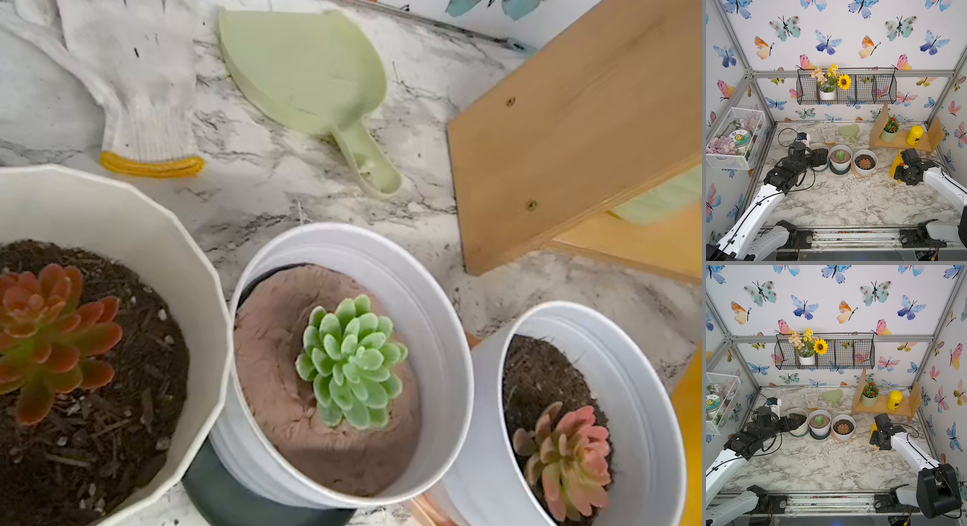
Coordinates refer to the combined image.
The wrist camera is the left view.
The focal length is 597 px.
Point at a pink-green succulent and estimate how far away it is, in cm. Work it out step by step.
Position in the image: (564, 455)
Edge pixels: (544, 413), (597, 509)
Size in the image = √((597 - 544)² + (509 - 413)²) = 110 px
True size ≈ 5.8 cm
Depth = focal length × true size / size in the image = 597 × 5.8 / 110 = 31.5 cm
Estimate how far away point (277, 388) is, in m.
0.295
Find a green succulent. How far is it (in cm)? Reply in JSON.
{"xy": [347, 362], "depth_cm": 28.5}
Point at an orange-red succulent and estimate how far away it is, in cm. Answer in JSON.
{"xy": [35, 339], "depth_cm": 23.8}
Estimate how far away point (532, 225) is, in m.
0.451
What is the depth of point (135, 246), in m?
0.287
